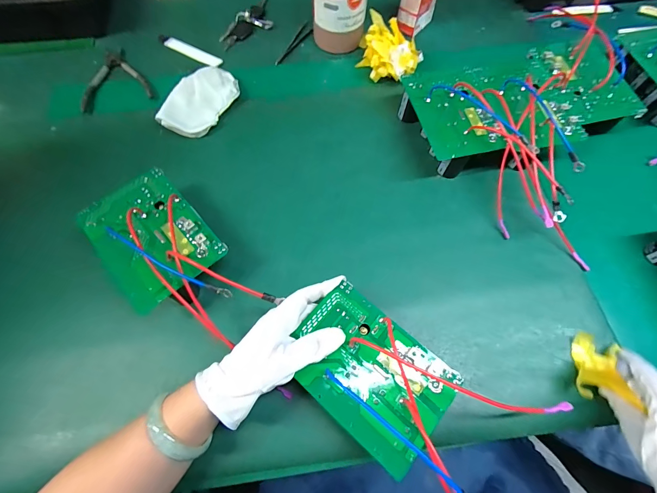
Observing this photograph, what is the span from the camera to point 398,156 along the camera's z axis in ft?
1.64

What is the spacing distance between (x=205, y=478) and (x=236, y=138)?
0.43 m

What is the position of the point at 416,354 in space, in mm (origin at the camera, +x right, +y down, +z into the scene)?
(88, 107, 323)

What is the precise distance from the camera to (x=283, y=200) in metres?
0.47

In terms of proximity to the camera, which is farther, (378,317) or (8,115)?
(8,115)

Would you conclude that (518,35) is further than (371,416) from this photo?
Yes

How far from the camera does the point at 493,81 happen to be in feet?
1.57

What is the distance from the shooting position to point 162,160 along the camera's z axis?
0.47 meters

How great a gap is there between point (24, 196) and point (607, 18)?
3.764 feet

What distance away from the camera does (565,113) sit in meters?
0.46

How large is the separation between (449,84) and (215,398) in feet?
1.65

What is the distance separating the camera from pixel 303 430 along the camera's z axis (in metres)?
0.35

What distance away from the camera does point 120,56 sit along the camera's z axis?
0.57 meters

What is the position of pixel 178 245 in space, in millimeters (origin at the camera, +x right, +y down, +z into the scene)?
(-170, -2, 370)

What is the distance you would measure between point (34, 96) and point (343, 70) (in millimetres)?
638

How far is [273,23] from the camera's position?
1.995 ft

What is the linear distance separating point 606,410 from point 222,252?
17.75 inches

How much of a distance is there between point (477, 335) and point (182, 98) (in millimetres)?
537

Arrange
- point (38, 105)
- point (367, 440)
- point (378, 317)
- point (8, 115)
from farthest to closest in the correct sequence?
1. point (38, 105)
2. point (8, 115)
3. point (378, 317)
4. point (367, 440)

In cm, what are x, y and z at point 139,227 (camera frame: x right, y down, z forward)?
(-22.0, -2.2, 37.8)

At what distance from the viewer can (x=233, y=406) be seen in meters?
0.29

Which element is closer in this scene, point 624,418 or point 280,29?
point 624,418

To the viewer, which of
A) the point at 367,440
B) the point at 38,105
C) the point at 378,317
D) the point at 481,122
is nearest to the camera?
the point at 367,440
